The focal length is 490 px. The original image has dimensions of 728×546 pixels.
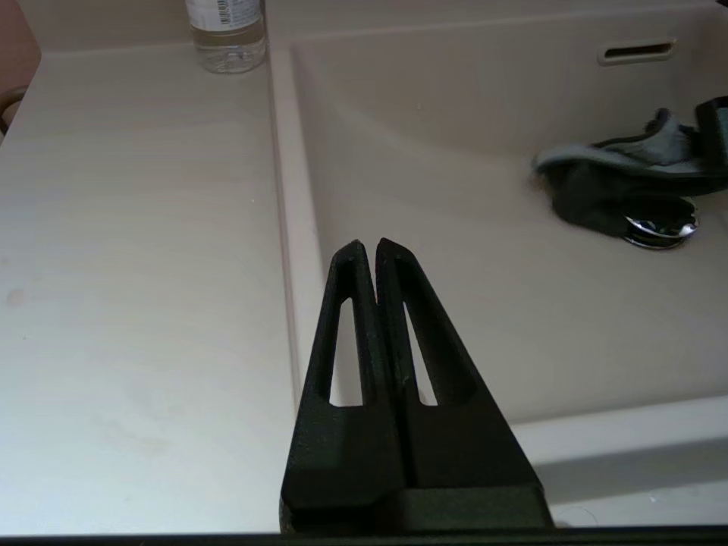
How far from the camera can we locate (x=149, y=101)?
42.9 centimetres

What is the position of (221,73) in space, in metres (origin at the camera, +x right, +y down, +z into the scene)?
(-0.135, -0.188, 0.458)

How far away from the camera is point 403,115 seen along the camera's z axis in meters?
0.434

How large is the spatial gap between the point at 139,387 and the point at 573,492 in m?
0.233

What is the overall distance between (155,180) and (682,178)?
1.342 feet

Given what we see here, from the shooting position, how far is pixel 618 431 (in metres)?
0.216

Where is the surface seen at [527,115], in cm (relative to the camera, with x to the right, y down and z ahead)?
(14.5, -14.1, 45.4)

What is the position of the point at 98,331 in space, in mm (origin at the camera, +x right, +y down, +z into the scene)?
(-165, 36, 292)

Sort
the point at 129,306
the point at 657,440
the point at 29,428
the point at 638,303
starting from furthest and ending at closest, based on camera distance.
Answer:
the point at 638,303 → the point at 129,306 → the point at 29,428 → the point at 657,440

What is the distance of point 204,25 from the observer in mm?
416

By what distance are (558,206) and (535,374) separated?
0.540ft

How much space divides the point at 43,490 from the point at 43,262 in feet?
0.517

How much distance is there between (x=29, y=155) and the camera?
38.3 cm

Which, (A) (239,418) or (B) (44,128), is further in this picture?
(B) (44,128)

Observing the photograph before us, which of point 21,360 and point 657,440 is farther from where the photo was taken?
point 21,360

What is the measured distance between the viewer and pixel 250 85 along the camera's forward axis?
448mm

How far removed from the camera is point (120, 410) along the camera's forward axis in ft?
0.864

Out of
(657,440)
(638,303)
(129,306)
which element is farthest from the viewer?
(638,303)

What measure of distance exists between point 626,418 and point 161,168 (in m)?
0.349

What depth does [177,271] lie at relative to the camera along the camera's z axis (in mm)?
320

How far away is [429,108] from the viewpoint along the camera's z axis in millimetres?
434

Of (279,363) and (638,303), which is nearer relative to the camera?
(279,363)

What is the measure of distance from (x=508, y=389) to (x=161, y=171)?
0.994 feet
